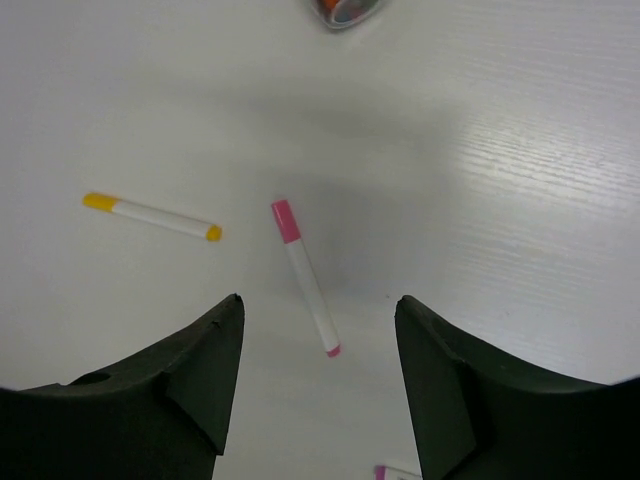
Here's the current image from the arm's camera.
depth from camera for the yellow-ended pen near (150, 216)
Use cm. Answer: Depth: 31.2 cm.
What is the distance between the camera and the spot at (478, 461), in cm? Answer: That's 7.2 cm.
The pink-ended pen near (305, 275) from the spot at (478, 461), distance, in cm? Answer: Approximately 22.1 cm.
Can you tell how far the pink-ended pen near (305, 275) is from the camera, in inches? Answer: The camera is 11.4 in from the pink-ended pen near (305, 275).
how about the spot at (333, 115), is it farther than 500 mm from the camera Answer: no
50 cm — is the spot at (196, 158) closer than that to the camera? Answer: yes
